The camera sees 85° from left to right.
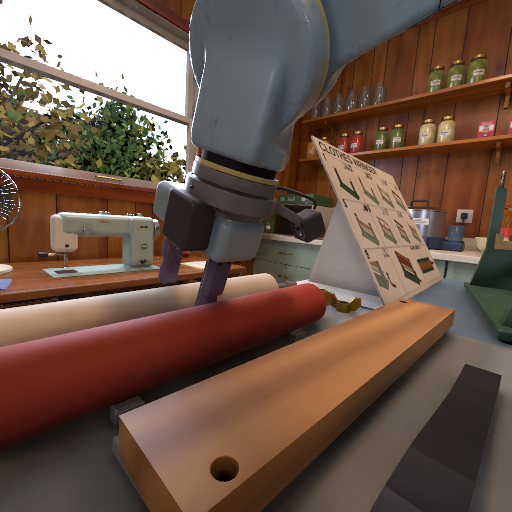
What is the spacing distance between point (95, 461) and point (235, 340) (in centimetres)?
10.4

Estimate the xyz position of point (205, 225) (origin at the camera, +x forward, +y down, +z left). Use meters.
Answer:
(0.190, -0.021, 0.034)

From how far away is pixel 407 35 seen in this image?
2014mm

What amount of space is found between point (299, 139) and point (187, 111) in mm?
1188

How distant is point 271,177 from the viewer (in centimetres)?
19.7

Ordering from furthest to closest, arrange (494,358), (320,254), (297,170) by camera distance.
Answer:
(297,170) → (320,254) → (494,358)

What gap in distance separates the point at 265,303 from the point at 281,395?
10.8cm

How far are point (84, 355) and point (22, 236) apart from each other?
1477 mm

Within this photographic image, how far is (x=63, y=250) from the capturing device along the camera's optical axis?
1.058m

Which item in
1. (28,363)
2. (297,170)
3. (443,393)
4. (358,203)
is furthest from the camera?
(297,170)

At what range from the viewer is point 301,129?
2640 millimetres

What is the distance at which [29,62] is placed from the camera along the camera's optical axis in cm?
122.6

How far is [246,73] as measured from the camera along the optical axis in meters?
0.160

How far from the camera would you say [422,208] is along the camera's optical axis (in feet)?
5.392

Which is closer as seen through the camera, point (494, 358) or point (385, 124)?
point (494, 358)

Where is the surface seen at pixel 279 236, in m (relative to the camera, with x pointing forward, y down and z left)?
(2.092, -0.146, -0.176)

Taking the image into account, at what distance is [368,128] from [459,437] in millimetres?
2507

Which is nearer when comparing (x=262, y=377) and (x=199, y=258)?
(x=262, y=377)

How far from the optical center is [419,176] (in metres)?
2.005

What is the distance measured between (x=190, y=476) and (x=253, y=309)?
0.463ft

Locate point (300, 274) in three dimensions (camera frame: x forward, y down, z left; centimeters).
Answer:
(201.6, 13.3, -32.0)

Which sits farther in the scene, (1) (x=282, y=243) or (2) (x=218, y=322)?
(1) (x=282, y=243)

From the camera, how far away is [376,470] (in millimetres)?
128
